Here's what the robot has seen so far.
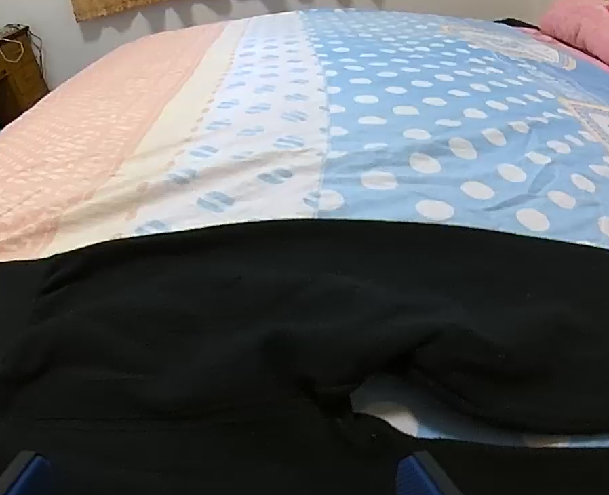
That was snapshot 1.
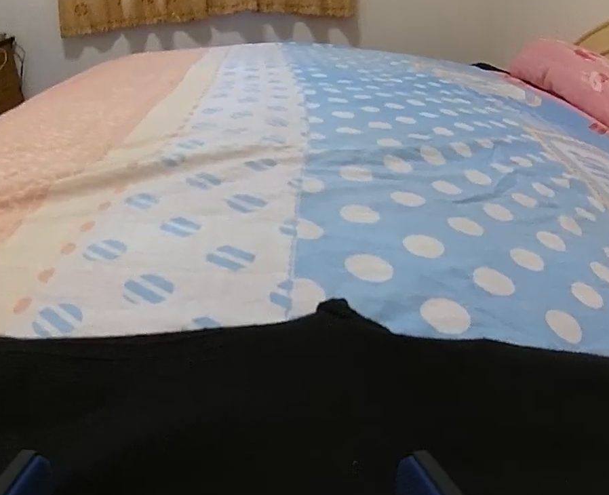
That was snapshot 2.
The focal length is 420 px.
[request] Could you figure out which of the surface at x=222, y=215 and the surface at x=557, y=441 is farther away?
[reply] The surface at x=222, y=215
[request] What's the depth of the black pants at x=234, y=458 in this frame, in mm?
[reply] 137 millimetres
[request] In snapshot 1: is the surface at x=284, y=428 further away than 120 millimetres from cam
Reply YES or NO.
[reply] YES
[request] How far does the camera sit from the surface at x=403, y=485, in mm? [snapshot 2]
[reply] 101 millimetres
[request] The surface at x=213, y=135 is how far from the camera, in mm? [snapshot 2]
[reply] 460 millimetres
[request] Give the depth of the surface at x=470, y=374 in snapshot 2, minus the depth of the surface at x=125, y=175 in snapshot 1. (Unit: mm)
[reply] -210 millimetres
